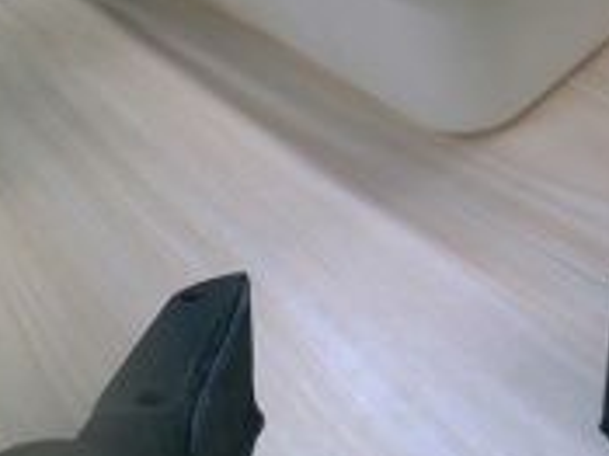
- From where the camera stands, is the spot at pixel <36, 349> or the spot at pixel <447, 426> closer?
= spot at pixel <447, 426>
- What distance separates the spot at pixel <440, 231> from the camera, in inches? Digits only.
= 8.8
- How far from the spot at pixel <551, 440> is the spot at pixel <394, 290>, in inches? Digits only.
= 2.5
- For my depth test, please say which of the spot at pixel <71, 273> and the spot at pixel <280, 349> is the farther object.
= spot at pixel <71, 273>
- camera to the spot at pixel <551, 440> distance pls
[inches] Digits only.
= 6.8
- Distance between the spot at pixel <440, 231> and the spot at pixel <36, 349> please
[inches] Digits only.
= 5.3
